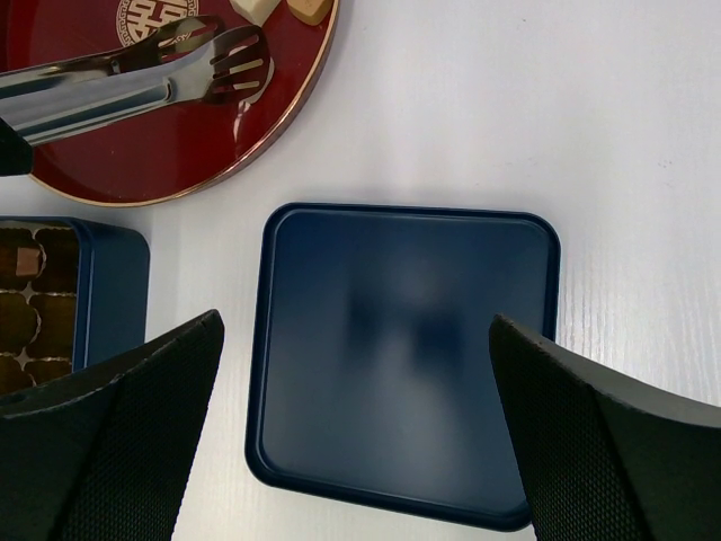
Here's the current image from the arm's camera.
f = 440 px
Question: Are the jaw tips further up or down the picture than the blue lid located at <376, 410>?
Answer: The jaw tips are further up in the picture.

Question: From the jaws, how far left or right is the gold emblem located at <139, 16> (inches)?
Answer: It's 6.6 inches left.

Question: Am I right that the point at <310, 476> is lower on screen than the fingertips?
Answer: Yes.

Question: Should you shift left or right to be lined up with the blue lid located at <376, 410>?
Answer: Easy: right.

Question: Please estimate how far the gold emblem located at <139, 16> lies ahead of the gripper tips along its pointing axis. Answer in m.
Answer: 0.277 meters or so.

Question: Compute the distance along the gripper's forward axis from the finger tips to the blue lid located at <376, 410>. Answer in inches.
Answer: 1.2 inches along the approach axis.

